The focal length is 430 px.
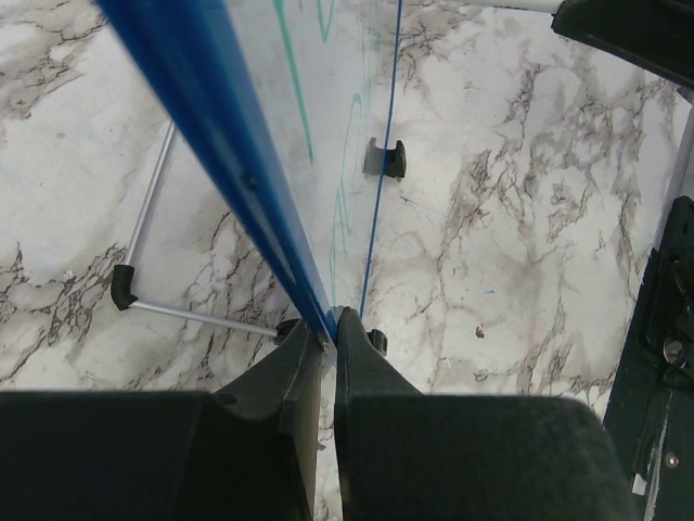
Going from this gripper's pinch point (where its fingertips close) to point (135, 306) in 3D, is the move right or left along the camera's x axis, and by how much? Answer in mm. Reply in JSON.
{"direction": "left", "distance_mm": 120}

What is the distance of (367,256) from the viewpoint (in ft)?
1.024

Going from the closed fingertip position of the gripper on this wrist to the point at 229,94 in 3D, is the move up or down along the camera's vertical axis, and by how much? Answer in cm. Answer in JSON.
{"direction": "up", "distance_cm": 3.8}

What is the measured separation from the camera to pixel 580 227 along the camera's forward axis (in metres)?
0.407

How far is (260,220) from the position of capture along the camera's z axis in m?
0.063

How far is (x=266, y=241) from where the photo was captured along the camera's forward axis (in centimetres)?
6.8

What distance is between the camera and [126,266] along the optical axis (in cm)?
24.9

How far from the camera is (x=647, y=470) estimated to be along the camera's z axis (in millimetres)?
360

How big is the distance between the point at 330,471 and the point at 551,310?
360 millimetres

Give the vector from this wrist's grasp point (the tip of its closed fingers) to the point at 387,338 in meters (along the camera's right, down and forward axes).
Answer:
(0.033, 0.033, 0.155)

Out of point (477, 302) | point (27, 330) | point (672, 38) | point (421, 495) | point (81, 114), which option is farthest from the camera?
point (477, 302)

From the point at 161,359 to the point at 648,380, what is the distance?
41.3cm

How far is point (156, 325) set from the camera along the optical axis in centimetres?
25.2

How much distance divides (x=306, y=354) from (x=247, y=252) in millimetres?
193

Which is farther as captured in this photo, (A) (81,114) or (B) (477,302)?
(B) (477,302)

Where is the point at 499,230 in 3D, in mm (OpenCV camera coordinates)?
(129, -30, 367)

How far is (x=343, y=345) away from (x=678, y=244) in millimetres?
484

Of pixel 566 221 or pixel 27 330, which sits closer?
pixel 27 330

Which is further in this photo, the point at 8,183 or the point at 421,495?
the point at 8,183

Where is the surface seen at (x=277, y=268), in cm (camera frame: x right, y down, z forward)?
(-1.3, 0.0, 7.7)

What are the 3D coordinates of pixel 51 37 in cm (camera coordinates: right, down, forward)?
(-19.3, -14.7, 27.1)

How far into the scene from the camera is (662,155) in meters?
0.487

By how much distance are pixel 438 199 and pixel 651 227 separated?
264mm

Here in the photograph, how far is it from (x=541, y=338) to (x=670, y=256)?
198 mm

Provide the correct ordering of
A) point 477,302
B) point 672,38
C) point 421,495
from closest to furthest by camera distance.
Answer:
point 421,495 → point 672,38 → point 477,302

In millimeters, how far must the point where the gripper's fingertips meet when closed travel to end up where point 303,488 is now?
74

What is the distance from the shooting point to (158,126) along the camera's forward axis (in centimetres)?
28.2
